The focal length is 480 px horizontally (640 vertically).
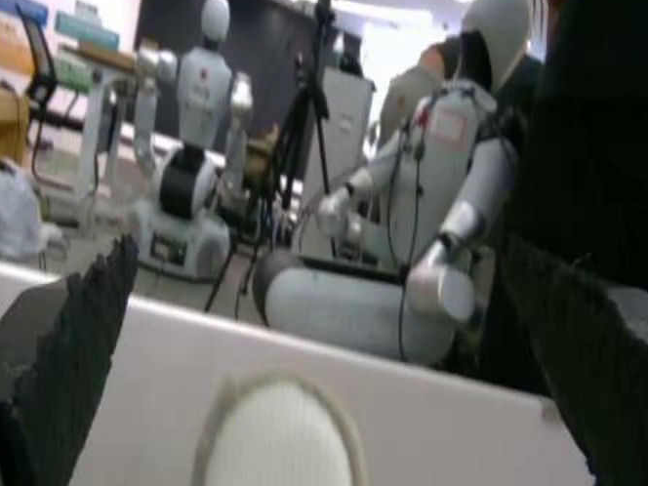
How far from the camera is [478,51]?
131.8 cm

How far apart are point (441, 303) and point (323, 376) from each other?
42.0 cm

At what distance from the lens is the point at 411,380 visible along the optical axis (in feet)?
2.190

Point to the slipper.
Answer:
(275, 475)

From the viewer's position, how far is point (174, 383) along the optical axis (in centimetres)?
57.1

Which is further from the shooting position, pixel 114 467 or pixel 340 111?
pixel 340 111

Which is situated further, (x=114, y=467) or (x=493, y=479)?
(x=493, y=479)

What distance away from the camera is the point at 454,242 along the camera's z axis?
1.036m

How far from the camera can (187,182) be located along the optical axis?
246.7 centimetres

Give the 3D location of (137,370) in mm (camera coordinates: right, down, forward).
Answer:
(-227, 115, 555)

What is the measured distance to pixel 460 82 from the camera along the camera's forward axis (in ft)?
4.269

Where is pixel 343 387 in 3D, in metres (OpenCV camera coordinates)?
(0.024, 0.145, 0.637)

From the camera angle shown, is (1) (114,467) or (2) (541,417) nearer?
(1) (114,467)

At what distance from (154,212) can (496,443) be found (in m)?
2.185

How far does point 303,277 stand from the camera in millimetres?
1109

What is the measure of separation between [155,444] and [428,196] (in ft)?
2.842

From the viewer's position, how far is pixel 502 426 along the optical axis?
28.55 inches

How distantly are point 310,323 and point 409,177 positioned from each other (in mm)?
424
